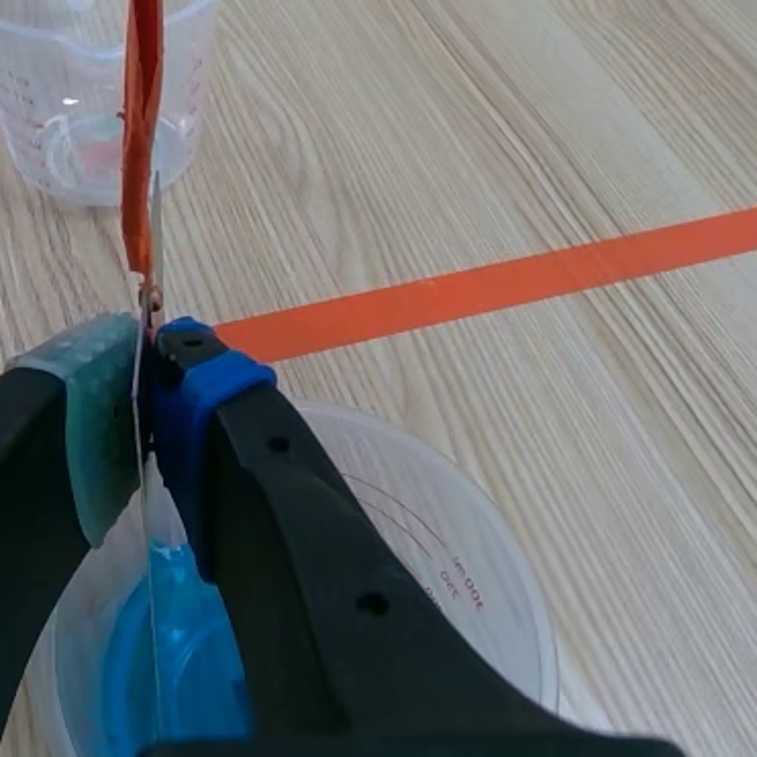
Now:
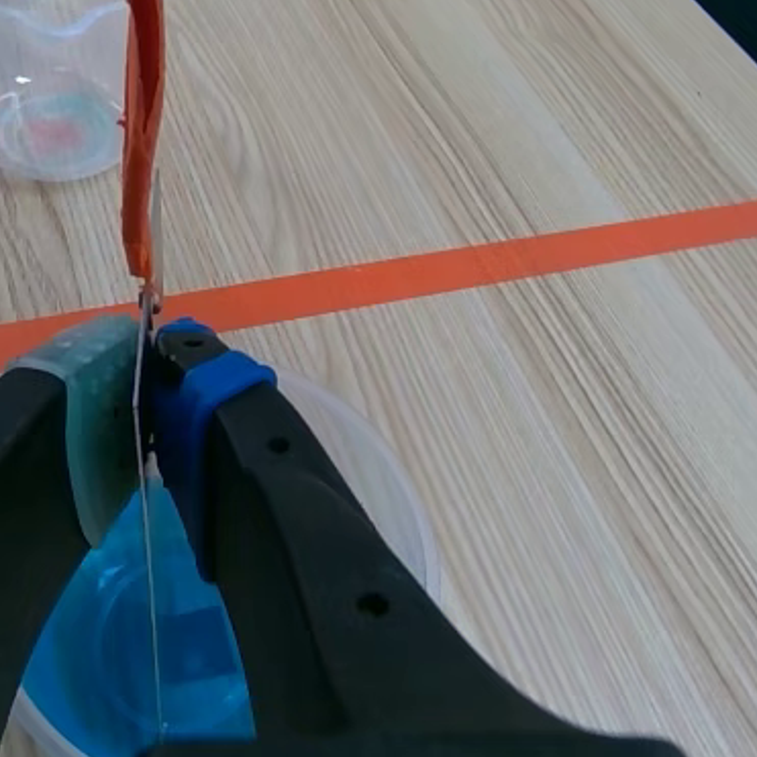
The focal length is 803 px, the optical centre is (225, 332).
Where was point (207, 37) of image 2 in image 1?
[257, 44]
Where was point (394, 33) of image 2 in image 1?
[455, 26]
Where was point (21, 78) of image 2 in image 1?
[68, 100]
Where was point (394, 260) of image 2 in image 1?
[470, 270]
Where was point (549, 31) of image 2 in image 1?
[623, 12]
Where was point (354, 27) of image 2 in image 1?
[411, 22]
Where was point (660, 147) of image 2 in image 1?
[754, 130]
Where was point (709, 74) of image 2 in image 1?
out of view
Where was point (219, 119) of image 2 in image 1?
[275, 129]
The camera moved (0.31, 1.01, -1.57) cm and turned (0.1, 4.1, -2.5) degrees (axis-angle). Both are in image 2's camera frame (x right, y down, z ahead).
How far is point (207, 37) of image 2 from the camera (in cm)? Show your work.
Same point in image 1: (257, 44)
Lens distortion: small
With the camera's turn undone = (257, 44) rotated by (-0.1, -4.1, 2.5) degrees = (212, 46)
Parallax in y = 46 - 37 = 9 px, too small to triangulate
Depth ~ 38.7 cm
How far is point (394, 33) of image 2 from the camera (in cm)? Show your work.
Same point in image 1: (455, 26)
Lens distortion: small
With the camera's turn undone = (455, 26) rotated by (-0.1, -4.1, 2.5) degrees = (407, 42)
Parallax in x = 407 - 394 = 13 px
Pixels from centre = 407 - 225 = 182 px
Depth = (focal length * move right - pixels from centre * move ahead) / parallax = (803 * 0.31 - 182 * (-1.57)) / 13 = (248.93 - (-285.74)) / 13 = 534.67 / 13 = 41.1 cm
